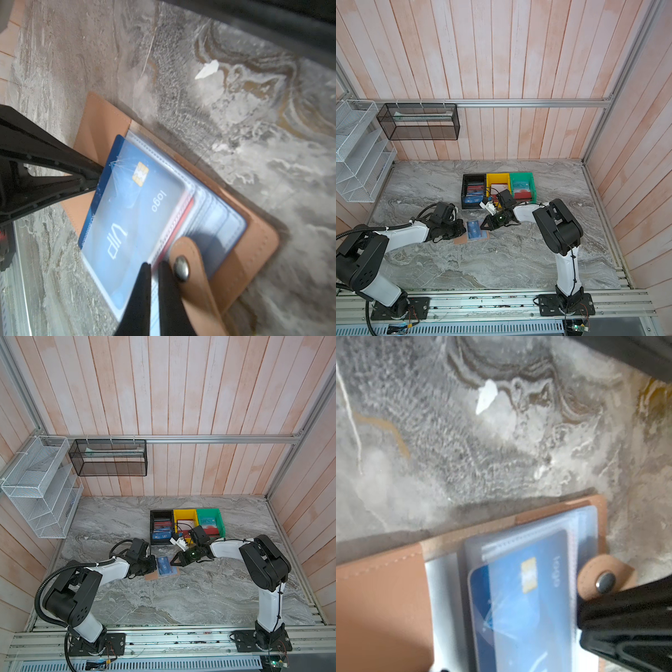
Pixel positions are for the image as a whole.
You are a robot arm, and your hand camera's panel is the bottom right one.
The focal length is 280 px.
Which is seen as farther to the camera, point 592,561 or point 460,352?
point 592,561

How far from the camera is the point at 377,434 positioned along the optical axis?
78 mm

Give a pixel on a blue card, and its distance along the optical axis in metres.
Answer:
[523, 638], 0.108 metres

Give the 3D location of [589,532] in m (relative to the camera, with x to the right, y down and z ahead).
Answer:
(0.036, 0.013, 0.140)

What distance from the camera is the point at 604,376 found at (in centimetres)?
15.4

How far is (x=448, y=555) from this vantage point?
0.317ft

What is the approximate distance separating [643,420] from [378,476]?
0.155 m

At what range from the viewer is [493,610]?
0.097m

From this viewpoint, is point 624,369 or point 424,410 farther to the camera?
point 624,369

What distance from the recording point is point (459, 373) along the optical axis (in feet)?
0.318

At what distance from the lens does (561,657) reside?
0.127 m

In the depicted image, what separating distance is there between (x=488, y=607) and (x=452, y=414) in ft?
0.207

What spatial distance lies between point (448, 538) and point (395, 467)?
0.098ft

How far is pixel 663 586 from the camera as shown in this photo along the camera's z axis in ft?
0.437

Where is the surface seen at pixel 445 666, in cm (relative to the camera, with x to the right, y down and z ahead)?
(-2.1, 5.6, 9.7)

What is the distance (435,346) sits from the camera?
9.0cm

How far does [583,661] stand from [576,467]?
0.086 metres

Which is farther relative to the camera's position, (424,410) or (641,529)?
(641,529)
